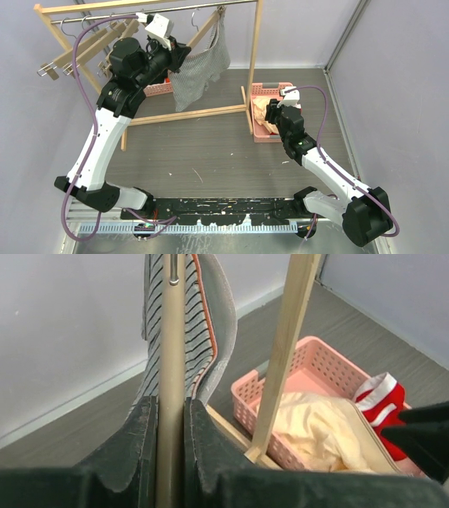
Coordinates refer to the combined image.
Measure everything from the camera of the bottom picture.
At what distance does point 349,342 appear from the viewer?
0.844 metres

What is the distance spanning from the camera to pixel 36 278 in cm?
50.7

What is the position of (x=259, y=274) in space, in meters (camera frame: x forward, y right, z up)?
(0.867, 0.078, 0.245)

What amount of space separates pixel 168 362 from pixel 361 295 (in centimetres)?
89.0

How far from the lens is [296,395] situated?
0.684 m

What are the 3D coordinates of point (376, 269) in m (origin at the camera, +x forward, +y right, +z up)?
(0.880, 0.337, 0.252)

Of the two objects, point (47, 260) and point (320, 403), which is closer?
point (47, 260)

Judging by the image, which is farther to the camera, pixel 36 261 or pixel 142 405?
pixel 36 261

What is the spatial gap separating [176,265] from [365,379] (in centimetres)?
58.4

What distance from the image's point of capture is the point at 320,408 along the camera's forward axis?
0.627 m

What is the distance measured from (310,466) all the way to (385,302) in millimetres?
510

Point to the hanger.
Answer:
(176, 318)

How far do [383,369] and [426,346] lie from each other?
121mm

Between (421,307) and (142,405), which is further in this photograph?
(421,307)

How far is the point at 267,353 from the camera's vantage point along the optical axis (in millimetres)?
811

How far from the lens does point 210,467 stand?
0.268ft

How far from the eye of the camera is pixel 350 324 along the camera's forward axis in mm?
879

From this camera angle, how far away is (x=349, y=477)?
3.7 cm
